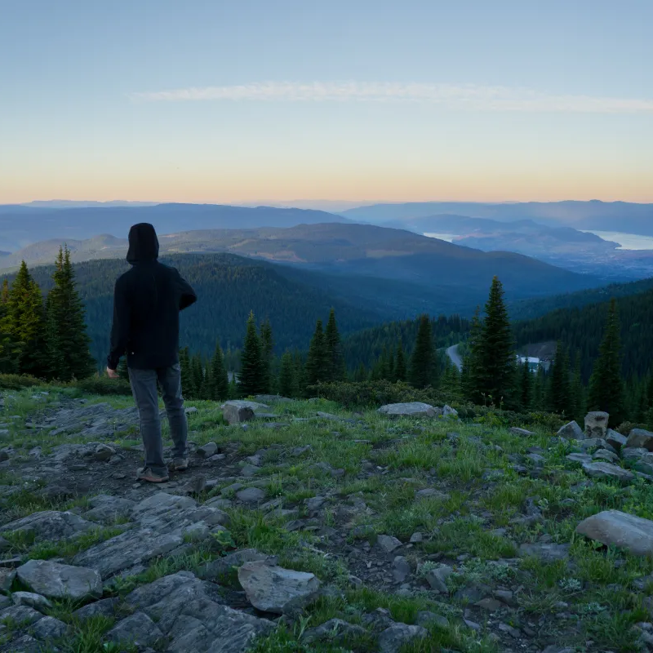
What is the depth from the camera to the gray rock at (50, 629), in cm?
415.6
